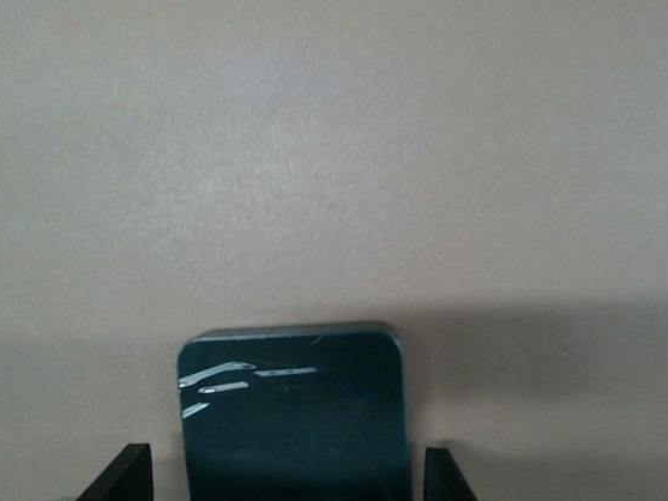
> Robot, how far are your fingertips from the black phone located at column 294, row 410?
28 mm
